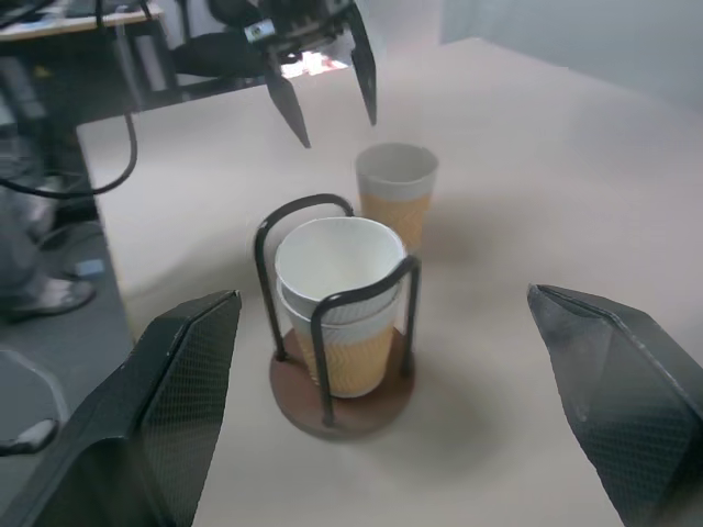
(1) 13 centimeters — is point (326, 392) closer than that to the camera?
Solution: No
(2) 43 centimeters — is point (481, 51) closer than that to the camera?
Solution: No
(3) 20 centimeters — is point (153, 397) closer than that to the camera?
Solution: Yes
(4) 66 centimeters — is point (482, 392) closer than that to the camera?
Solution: Yes
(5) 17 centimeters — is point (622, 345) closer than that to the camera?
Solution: Yes
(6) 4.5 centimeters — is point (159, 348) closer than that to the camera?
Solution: No
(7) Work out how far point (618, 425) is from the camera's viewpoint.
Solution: 7.1 centimeters
